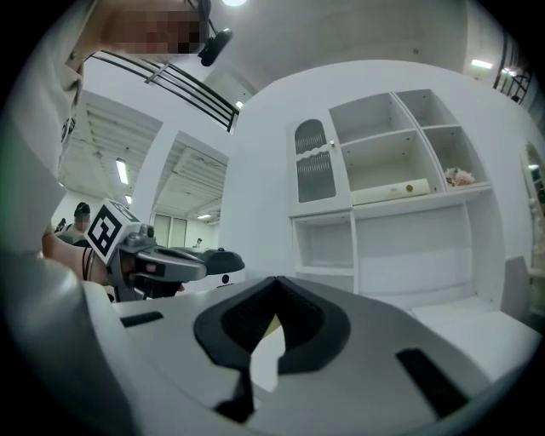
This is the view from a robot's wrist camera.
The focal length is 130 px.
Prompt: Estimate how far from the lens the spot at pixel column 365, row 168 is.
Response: 0.621 metres.

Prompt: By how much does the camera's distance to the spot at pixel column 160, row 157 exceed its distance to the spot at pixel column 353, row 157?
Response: Roughly 0.547 metres farther from the camera.

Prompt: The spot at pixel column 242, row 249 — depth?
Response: 1.186 metres, roughly.

